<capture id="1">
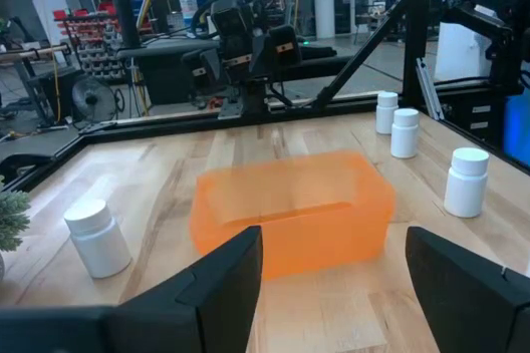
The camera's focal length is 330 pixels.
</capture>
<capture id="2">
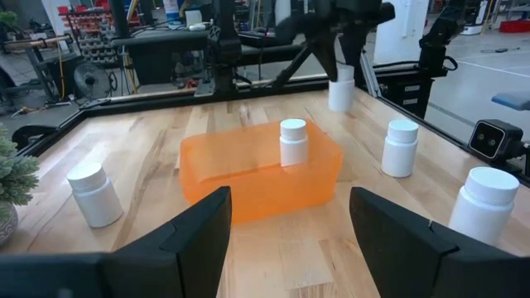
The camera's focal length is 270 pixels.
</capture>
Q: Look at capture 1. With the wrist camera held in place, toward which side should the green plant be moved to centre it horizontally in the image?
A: right
